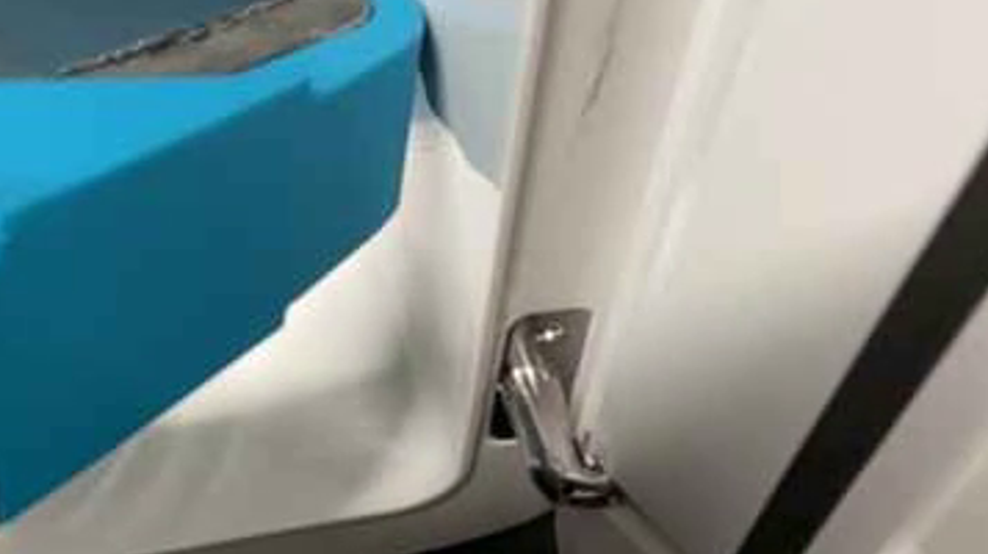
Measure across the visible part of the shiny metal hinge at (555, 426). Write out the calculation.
Physical size ≈ 2.6 cm
Edges: (535, 313), (570, 504)
Size in the image = √((570 − 535)² + (504 − 313)²) = 194 px
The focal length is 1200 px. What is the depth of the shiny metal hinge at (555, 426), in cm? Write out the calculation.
Depth = focal length × physical size ÷ size in the image = 1200 × 2.6 ÷ 194 = 16.1 cm
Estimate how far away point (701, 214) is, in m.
0.124
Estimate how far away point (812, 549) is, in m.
0.131
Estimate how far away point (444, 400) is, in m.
0.192
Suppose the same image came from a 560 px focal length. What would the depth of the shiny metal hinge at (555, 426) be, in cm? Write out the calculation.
Depth = focal length × physical size ÷ size in the image = 560 × 2.6 ÷ 194 = 7.5 cm
